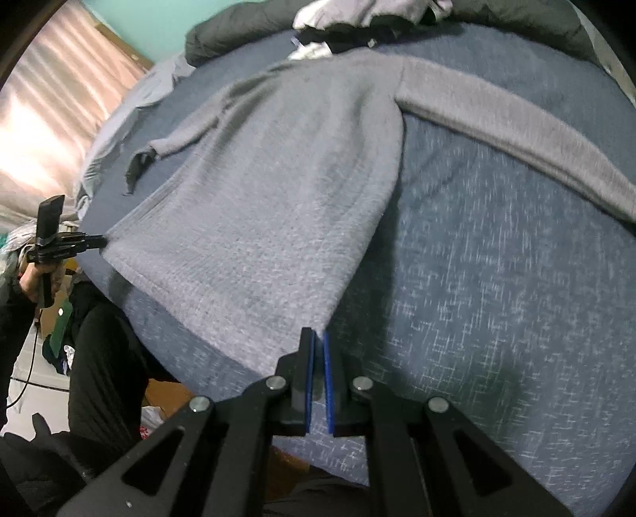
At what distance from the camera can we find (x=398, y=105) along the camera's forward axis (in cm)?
27.7

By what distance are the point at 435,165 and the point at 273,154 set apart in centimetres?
22.9

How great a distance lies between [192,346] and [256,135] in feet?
1.156

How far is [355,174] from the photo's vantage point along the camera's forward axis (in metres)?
0.260

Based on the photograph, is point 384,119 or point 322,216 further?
point 384,119

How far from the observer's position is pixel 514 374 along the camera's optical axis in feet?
0.466

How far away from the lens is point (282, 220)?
10.38 inches

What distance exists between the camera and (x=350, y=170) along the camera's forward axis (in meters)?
0.263

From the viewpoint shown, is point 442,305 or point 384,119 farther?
point 384,119

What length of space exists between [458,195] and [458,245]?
0.067 meters

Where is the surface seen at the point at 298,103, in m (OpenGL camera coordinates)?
(-0.036, 0.309, -0.366)

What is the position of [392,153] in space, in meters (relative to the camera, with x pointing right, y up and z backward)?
(0.091, 0.147, -0.263)

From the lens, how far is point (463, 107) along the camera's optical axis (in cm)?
25.2

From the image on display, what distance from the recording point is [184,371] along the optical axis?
26.7 centimetres

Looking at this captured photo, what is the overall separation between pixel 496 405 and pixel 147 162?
86.6cm

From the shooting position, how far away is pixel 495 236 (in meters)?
0.198

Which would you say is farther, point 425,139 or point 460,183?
point 425,139
